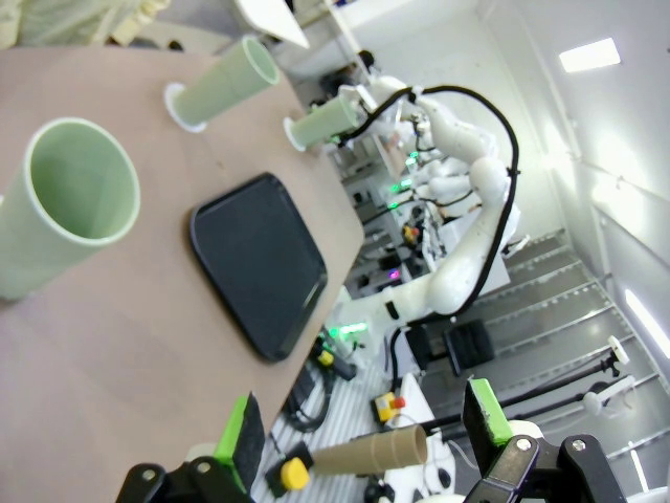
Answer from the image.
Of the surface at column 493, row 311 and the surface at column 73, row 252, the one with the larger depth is the surface at column 493, row 311.
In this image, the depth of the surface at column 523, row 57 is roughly 3540 mm.
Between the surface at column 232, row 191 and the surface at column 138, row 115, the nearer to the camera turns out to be the surface at column 138, row 115.
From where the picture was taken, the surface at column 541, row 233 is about 4479 mm away.
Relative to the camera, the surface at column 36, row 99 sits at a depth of 308 mm.
